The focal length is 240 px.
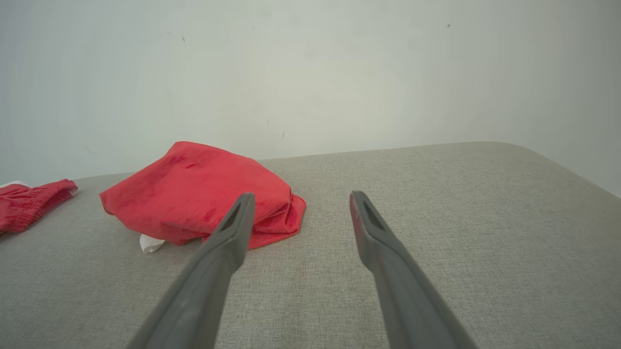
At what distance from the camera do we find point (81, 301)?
21.5cm

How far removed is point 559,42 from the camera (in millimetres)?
469

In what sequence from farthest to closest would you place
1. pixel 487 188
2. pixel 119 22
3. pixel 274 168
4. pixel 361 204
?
pixel 119 22 → pixel 274 168 → pixel 487 188 → pixel 361 204

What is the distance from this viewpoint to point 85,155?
2.244 feet

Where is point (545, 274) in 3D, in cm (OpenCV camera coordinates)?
(19.3, 6.7, 18.9)

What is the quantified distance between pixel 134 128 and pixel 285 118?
427 mm

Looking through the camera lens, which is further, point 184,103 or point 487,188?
point 184,103

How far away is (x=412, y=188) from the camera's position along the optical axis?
309 millimetres

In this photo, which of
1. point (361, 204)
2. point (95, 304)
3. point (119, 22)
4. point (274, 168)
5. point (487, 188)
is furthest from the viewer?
point (119, 22)

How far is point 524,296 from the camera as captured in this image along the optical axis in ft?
0.582

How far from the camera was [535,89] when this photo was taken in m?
0.517

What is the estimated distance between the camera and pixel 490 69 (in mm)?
508

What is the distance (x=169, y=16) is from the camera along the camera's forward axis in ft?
1.634

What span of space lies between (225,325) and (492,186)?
340mm

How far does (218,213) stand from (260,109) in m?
0.441

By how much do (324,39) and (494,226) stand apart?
48.1cm

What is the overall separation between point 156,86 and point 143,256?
509 millimetres

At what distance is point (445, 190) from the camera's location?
0.982ft

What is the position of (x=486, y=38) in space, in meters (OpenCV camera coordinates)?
(0.364, -0.330, 0.479)

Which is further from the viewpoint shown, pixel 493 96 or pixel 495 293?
pixel 493 96

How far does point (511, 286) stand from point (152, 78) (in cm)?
76.5

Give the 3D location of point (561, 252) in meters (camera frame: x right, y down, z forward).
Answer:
(0.224, 0.053, 0.204)

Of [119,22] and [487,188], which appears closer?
[487,188]
